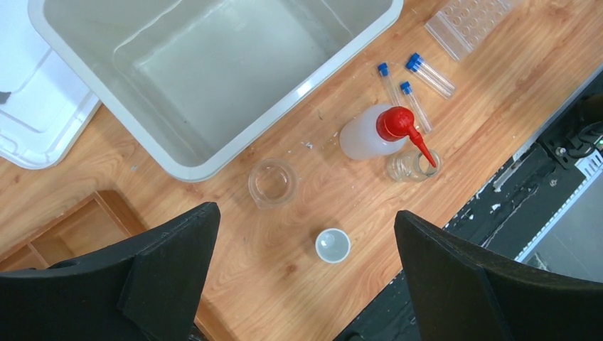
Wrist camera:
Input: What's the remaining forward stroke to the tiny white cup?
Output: 10.7 cm
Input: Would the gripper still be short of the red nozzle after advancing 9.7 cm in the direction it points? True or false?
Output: true
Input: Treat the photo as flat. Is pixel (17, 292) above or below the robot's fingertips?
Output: below
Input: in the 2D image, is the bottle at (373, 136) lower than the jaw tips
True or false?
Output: false
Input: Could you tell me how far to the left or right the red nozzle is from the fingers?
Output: right by 8.5 cm
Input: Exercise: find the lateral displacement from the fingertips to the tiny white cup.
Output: right by 3.4 cm
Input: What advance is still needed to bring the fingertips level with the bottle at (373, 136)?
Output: 16.4 cm
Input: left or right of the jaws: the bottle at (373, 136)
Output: right
